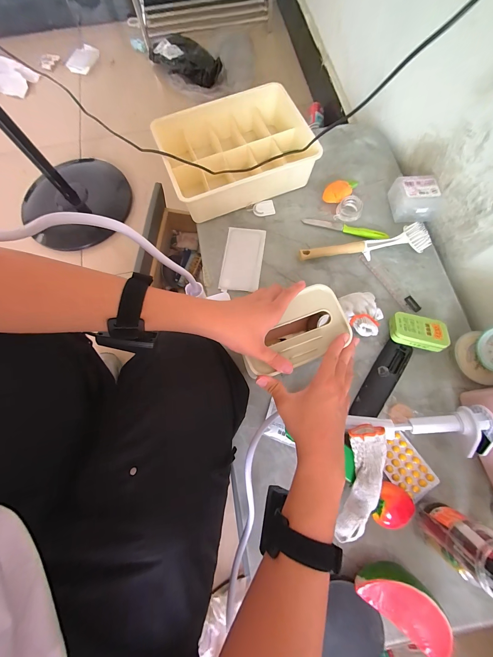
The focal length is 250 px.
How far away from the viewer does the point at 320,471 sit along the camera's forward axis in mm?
265

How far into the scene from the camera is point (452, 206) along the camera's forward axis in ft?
1.618

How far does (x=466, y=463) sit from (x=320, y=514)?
33.8cm

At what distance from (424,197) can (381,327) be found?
0.930ft

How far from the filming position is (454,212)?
49.4 cm

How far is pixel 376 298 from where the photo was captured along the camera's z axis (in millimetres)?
503

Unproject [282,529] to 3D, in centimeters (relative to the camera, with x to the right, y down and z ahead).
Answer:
(3.8, 20.8, 25.7)

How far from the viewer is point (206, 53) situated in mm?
971

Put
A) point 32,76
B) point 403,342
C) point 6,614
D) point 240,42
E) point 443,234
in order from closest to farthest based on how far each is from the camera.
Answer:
1. point 6,614
2. point 403,342
3. point 443,234
4. point 240,42
5. point 32,76

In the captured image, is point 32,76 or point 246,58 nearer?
point 246,58

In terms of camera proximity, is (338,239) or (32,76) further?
(32,76)

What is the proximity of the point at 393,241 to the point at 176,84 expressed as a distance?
1.086 metres

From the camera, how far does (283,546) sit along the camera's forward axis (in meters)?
0.246

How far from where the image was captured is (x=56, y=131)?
0.996 meters

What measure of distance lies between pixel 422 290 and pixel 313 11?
1092 mm

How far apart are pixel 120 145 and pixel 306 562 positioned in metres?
1.261

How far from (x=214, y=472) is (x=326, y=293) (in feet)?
1.018

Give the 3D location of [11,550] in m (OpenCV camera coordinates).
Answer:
(-0.227, 0.215, 0.239)

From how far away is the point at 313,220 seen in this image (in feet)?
1.811

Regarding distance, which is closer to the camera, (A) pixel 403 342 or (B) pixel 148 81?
(A) pixel 403 342

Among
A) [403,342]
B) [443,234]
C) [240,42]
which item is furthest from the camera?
[240,42]

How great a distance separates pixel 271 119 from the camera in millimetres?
593

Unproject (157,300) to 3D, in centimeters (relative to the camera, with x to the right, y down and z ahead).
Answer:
(-9.8, -3.1, 27.2)
